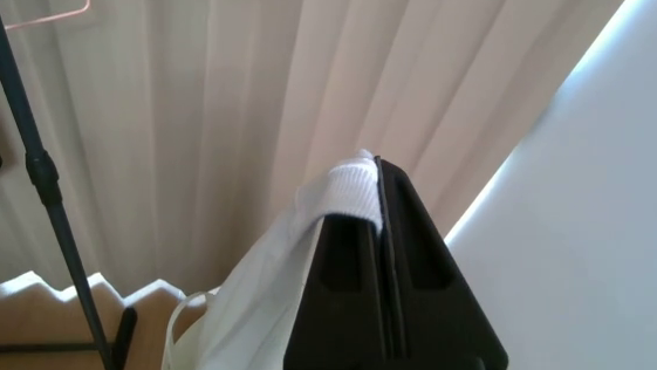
Q: between pixel 186,82 and pixel 307,172 which is further from camera
Reply in plain English.
A: Pixel 307,172, I'd say.
Q: Tell me the distance between the camera and pixel 376,84. Round it. Reply in plain English.
A: It's roughly 82 cm from the lens.
Q: Camera-to-pixel 315,164 range? Round it. Reply in plain English.
A: About 97 cm.
Q: What's the depth to pixel 226,122? Round it. Reply in plain English.
A: Around 86 cm.
Q: Quick one: depth of pixel 501,312? Round it. Reply in plain English.
A: Somewhere near 98 cm.
Q: Looking at this photo, what's the depth of pixel 513,177? Round it. Reply in plain English.
A: Its depth is about 99 cm.
